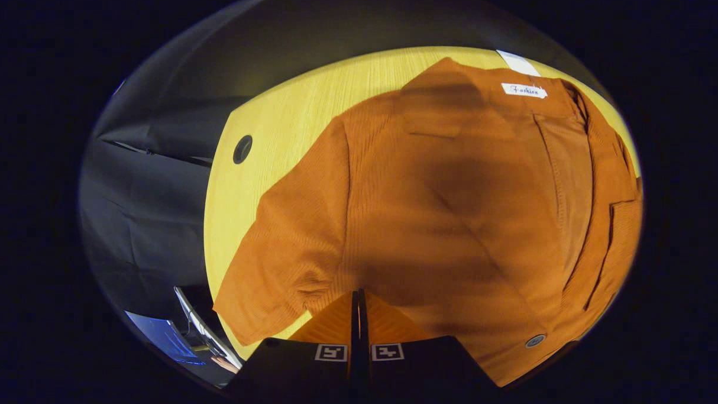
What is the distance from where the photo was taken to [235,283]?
230 mm

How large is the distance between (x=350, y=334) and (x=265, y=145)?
277 mm

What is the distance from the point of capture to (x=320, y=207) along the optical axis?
0.599 ft

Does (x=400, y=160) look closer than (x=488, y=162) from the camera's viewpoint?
No

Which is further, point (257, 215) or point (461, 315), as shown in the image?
point (257, 215)

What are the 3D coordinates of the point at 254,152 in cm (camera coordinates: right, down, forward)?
(-16.3, -9.0, 25.8)

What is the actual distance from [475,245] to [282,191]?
19.8 centimetres

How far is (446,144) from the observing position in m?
0.136

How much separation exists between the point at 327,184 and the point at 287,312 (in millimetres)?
176

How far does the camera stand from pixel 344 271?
158 mm

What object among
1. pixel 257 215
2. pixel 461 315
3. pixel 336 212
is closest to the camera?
pixel 461 315

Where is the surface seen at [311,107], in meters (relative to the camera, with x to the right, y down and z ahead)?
(-0.062, -0.142, 0.217)

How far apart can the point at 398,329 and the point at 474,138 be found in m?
0.161

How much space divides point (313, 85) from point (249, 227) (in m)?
0.251

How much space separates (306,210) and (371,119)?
0.399 ft

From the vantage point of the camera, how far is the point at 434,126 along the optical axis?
0.139 metres

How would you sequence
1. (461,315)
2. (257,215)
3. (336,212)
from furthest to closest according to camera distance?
(257,215) → (336,212) → (461,315)

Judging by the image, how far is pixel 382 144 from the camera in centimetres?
16.1

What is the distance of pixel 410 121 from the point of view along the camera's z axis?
5.90 inches

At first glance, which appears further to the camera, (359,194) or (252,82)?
(252,82)

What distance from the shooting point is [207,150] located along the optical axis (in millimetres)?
400

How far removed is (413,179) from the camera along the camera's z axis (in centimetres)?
14.6

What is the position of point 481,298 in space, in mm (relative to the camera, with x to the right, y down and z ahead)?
(94, 82, 106)
